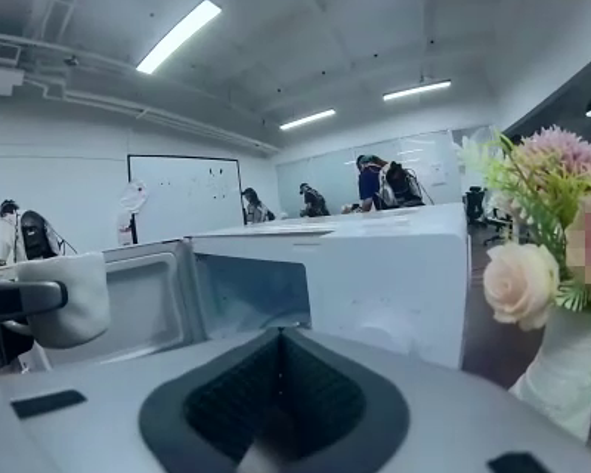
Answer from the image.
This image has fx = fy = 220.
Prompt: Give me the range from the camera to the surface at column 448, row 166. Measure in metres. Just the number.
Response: 4.24

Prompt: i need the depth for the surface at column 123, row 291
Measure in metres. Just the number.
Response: 0.34

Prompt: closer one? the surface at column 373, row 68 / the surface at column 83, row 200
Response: surface at column 83, row 200

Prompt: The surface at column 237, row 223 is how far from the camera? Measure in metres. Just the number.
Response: 2.56

